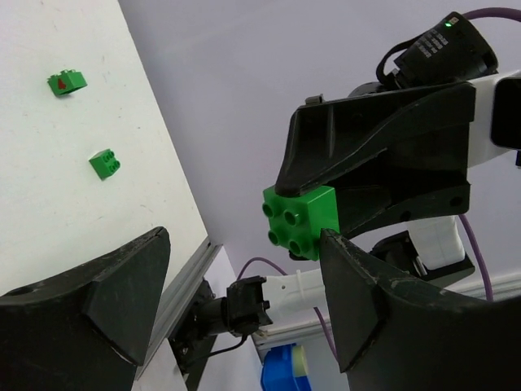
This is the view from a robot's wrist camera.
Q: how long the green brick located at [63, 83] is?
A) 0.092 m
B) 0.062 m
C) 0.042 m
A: C)
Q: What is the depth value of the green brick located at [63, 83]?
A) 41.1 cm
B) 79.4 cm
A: A)
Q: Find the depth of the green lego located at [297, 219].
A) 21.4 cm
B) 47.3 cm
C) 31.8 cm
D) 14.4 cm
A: D)
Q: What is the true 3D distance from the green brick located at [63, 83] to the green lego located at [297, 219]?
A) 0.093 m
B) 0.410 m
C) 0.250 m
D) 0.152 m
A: B)
